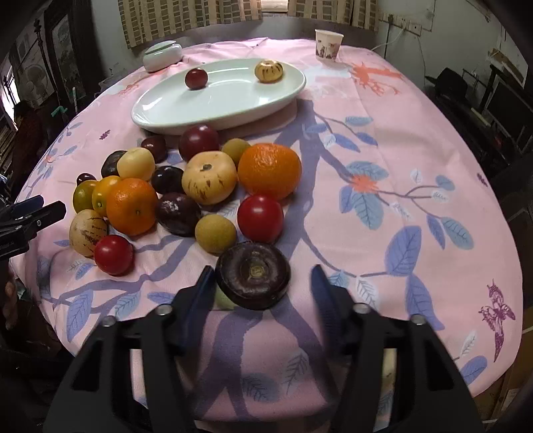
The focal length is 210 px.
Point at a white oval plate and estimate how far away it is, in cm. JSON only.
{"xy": [234, 98], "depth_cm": 25.4}
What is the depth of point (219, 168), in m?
0.145
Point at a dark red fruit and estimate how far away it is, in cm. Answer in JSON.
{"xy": [197, 77], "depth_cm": 26.5}
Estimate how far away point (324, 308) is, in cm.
9.2
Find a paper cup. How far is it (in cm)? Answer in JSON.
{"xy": [326, 48], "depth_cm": 35.2}
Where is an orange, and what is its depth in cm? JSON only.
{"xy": [269, 167], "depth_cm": 13.4}
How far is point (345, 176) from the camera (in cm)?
16.8
